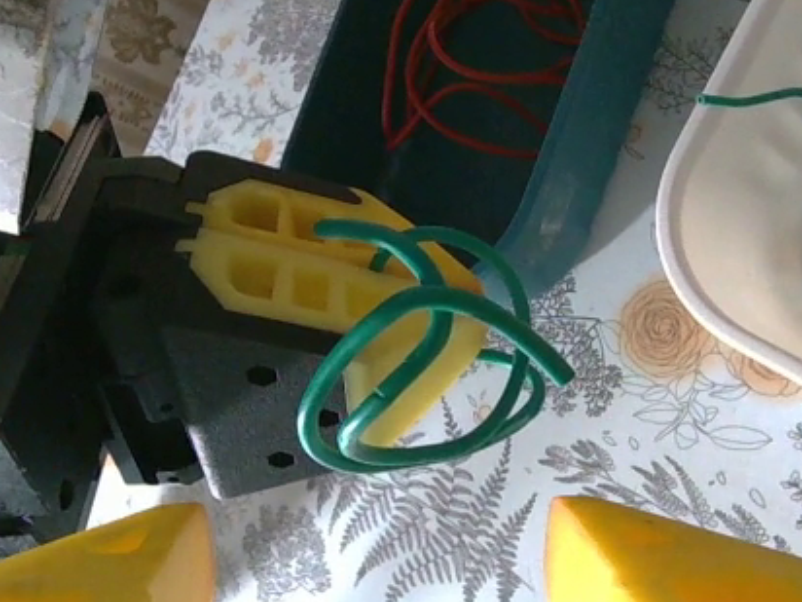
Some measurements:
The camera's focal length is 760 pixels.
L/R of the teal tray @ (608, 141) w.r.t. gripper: right
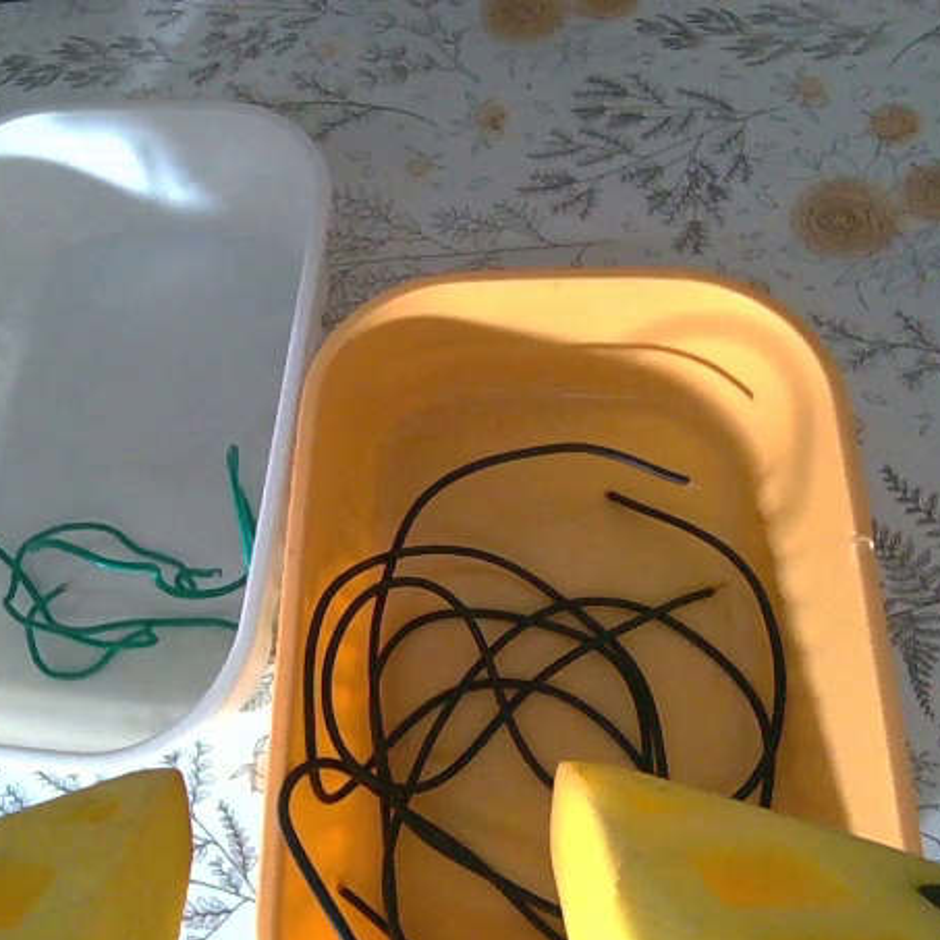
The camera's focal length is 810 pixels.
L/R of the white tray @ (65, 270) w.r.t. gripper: left
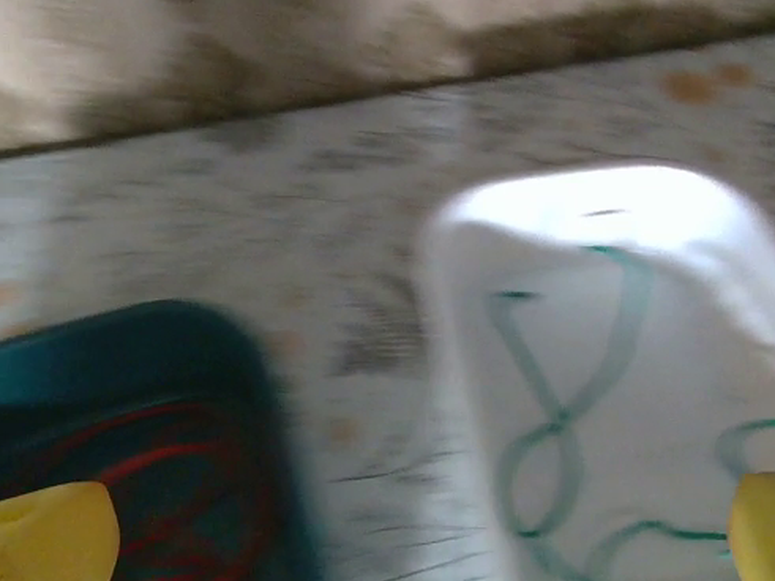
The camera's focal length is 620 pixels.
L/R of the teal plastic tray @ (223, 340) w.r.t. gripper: left
